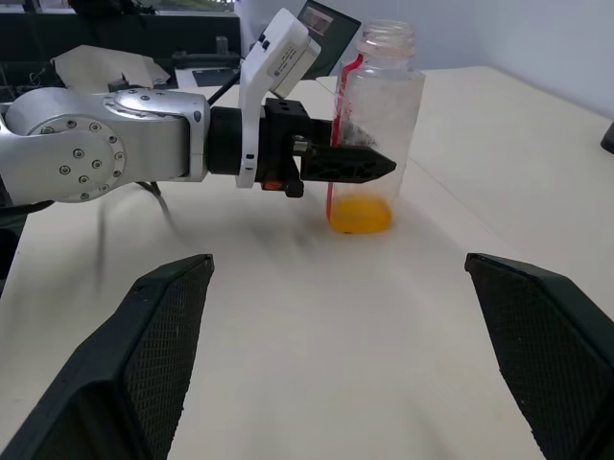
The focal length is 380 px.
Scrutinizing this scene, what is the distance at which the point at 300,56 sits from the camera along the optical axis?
250 millimetres

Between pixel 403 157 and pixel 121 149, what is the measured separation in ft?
0.66

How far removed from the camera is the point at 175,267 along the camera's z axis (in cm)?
8.5

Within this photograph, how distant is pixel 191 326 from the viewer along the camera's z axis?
0.284ft

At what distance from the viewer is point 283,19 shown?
0.25 meters

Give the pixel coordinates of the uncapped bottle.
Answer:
(371,125)

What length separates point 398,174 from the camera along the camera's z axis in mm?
302

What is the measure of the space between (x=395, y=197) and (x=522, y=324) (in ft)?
0.82

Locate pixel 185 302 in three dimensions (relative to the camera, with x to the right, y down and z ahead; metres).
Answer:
(-0.024, 0.016, 0.083)

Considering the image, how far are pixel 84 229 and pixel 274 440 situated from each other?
22.7cm

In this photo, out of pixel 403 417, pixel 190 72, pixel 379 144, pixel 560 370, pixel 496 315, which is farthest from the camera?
pixel 190 72

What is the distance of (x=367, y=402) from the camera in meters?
0.21

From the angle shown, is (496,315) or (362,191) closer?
(496,315)

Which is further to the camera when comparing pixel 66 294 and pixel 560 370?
pixel 66 294

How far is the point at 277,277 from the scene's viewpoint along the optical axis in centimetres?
27.4

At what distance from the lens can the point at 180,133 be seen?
0.25 metres

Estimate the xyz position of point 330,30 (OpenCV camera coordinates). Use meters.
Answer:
(0.087, -0.523, 0.967)

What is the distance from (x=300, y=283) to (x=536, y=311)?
0.20 meters
